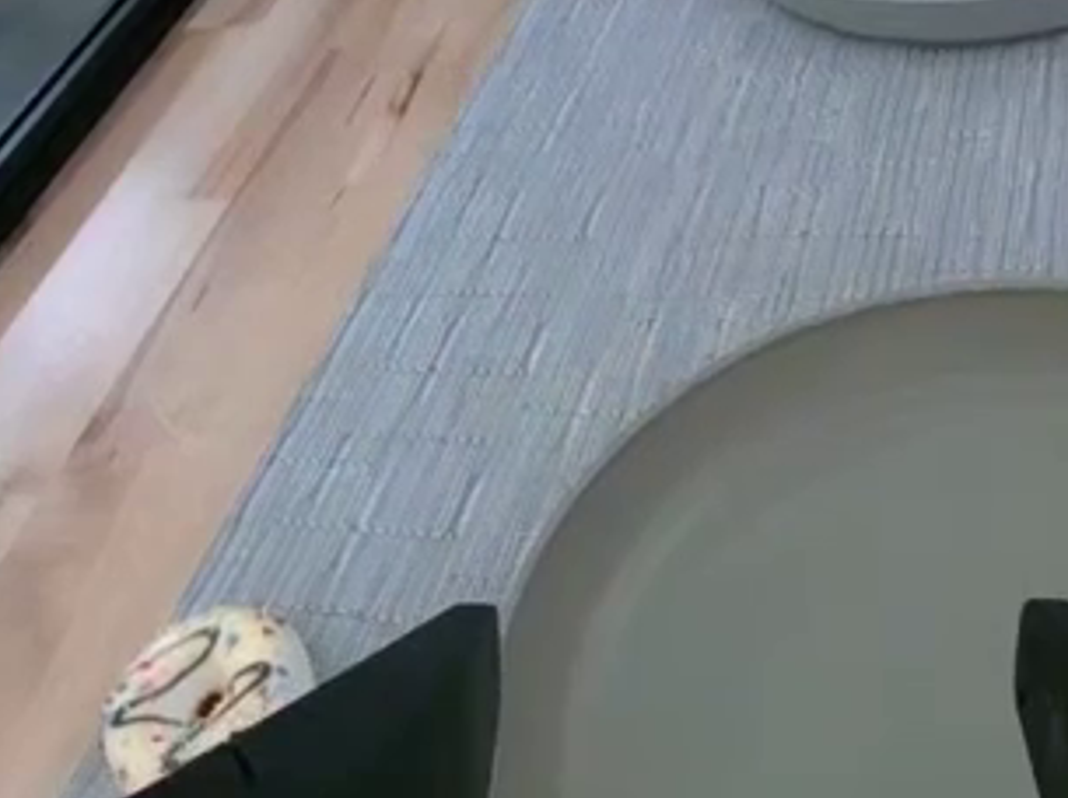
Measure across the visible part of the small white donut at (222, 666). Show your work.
True size: about 4.6 cm
Opposite edges: (103, 738), (291, 630)
Size in the image = sqrt((291 - 103)^2 + (738 - 630)^2) = 217 px
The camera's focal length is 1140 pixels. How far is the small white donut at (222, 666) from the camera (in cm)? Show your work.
Depth = focal length * true size / size in the image = 1140 * 4.6 / 217 = 24.2 cm
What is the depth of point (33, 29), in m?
2.550
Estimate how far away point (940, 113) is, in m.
0.344
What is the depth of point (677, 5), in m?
0.415
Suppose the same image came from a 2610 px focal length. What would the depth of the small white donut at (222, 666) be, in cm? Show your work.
Depth = focal length * true size / size in the image = 2610 * 4.6 / 217 = 55.3 cm
